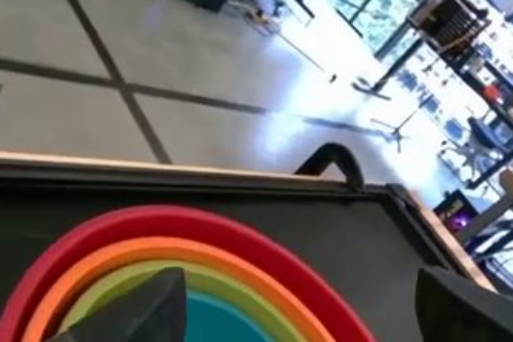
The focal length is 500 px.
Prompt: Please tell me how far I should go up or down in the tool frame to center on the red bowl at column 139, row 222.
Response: Down 0.053 meters

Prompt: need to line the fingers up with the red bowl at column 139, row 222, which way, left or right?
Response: Left

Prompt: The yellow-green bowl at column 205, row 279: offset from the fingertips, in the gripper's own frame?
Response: Left 0.043 meters, down 0.099 meters and forward 0.190 meters

